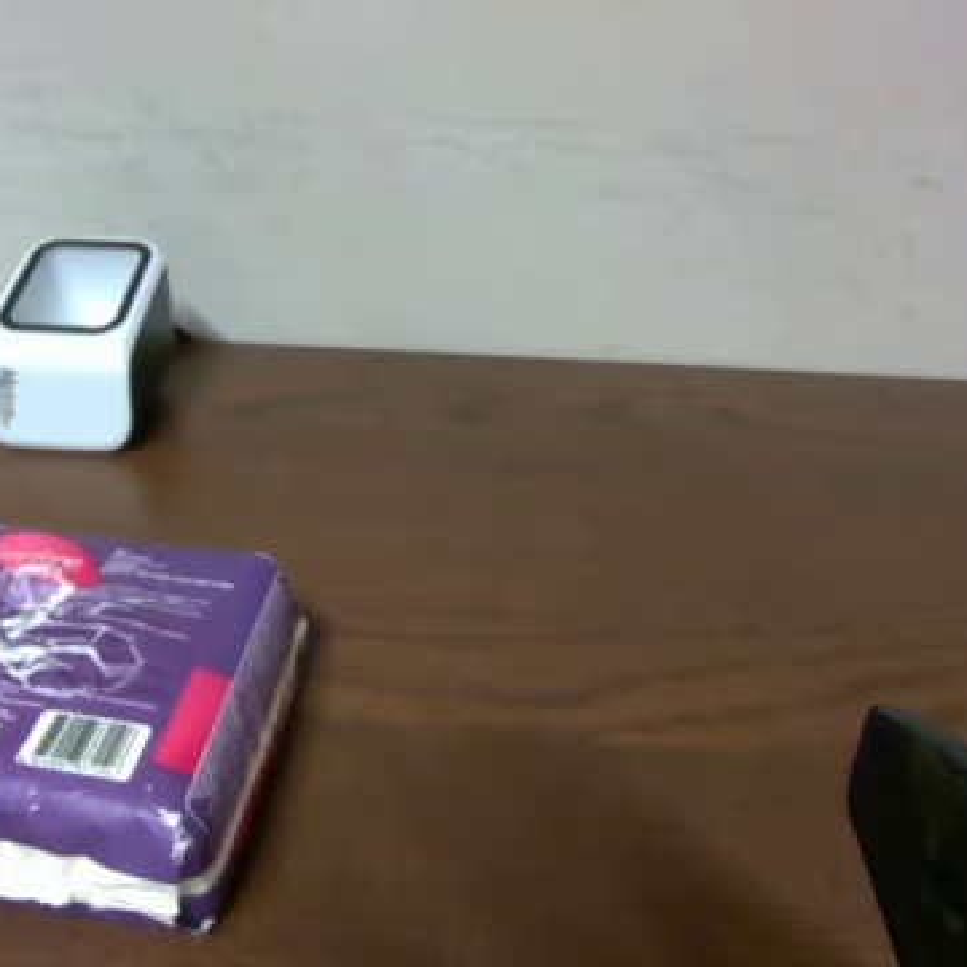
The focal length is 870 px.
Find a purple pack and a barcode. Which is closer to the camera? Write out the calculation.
Purple pack: pixel (98, 654), depth ≈ 26.2 cm
Barcode: pixel (79, 742), depth ≈ 23.4 cm
Compare the depths: 23.4 < 26.2
Answer: barcode
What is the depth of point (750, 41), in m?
0.479
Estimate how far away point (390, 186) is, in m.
0.539
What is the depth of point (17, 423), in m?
0.467
